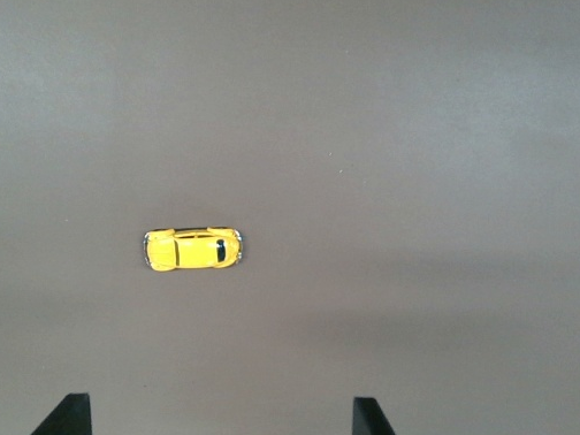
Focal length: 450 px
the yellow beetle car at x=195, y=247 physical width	2 in
